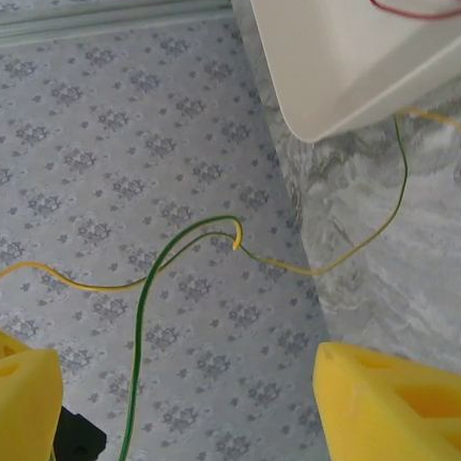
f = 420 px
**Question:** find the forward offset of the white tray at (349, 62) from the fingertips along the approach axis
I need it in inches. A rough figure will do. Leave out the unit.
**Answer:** 14

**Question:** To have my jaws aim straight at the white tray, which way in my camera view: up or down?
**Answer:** up

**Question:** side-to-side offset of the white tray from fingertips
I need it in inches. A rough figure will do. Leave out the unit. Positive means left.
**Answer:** -6

